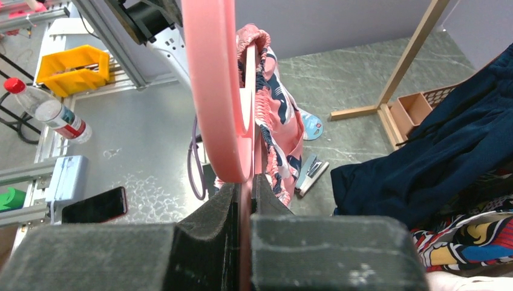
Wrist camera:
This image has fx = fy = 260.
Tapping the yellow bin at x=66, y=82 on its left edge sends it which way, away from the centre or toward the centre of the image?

Toward the centre

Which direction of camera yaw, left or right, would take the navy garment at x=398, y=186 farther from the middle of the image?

Left

